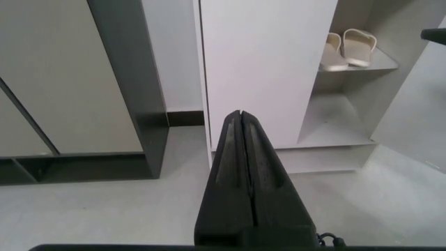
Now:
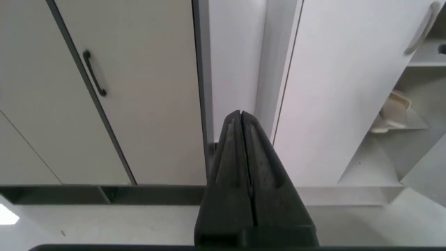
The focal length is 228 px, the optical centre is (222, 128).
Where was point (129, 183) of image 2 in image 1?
[50, 153]
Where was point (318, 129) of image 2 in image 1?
[256, 65]
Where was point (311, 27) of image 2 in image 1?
out of view
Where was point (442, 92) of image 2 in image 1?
[410, 19]
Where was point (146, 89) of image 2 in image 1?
[16, 9]
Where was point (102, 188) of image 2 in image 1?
[18, 161]
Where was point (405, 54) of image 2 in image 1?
out of view
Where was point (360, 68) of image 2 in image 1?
out of view
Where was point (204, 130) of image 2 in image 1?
[115, 72]
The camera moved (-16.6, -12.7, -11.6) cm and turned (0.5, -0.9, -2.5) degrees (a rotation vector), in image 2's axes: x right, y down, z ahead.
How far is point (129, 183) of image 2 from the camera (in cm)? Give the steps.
Match in image 1: (50, 153)
Lens distortion: small
With the camera's turn undone = (50, 153) rotated by (-0.5, 0.9, 2.5) degrees = (54, 147)
Shift in x = 54 − 129 = -75 px
Pixels from centre = 54 − 222 = -168 px
Depth = (focal length × move right − pixels from centre × move ahead) ÷ shift = (228 × (-16.6) − (-168) × (-11.6)) ÷ (-75) = (-3784.8 − 1948.8) ÷ (-75) = -5733.6 ÷ (-75) = 76.4 cm
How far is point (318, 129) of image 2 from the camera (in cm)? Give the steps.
Match in image 1: (256, 65)
Lens distortion: small
With the camera's turn undone = (256, 65) rotated by (-0.5, 0.9, 2.5) degrees = (262, 69)
Shift in y = 69 − 129 = -60 px
Pixels from centre = 69 − 128 = -59 px
Depth = (focal length × move down − pixels from centre × move ahead) ÷ shift = (228 × (-12.7) − (-59) × (-11.6)) ÷ (-60) = (-2895.6 − 684.4) ÷ (-60) = -3580 ÷ (-60) = 59.7 cm
